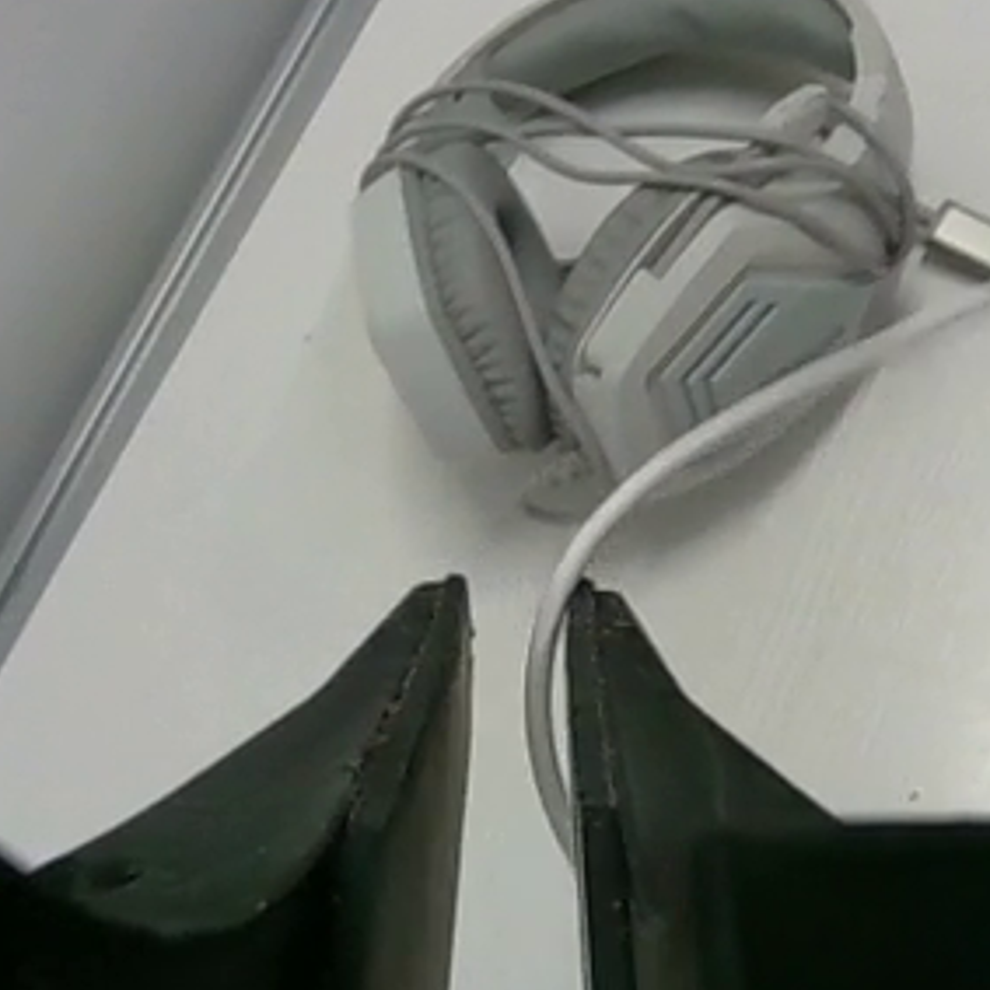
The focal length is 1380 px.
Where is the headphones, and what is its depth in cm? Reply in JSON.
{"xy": [753, 257], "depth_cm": 39.1}
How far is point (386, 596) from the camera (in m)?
0.483
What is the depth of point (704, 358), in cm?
39.6
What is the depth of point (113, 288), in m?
0.597
